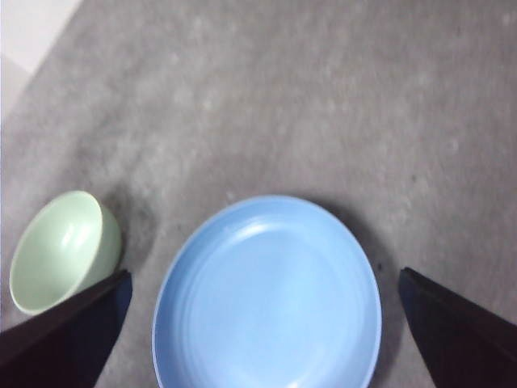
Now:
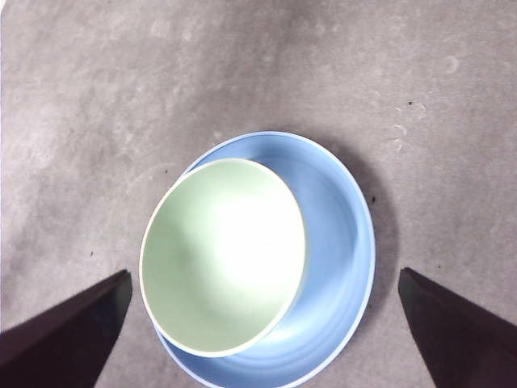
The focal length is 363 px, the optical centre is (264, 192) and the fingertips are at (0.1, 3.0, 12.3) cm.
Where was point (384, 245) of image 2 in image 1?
[389, 314]
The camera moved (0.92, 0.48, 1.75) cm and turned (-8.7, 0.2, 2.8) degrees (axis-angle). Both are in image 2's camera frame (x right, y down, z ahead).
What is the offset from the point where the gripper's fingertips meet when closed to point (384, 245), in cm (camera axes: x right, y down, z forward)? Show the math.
Same point in image 1: (389, 314)
Lens distortion: small
With the camera's turn undone = (389, 314) rotated by (8.7, -0.2, -2.8) degrees = (387, 249)
Disparity in y = 249 - 245 = 4 px, too small to triangulate
Estimated depth: about 26.6 cm
Right of the camera = (x - centre x) * depth / focal length = (384 - 264) * 26.6 / 363 = 8.8 cm
Down from the camera = (y - centre y) * depth / focal length = (245 - 192) * 26.6 / 363 = 3.9 cm
Offset = (right, down, depth) - fingertips = (8.8, 3.9, 26.6) - (0.1, 3.0, 12.3) = (8.7, 0.9, 14.3) cm
Between the fingers? no
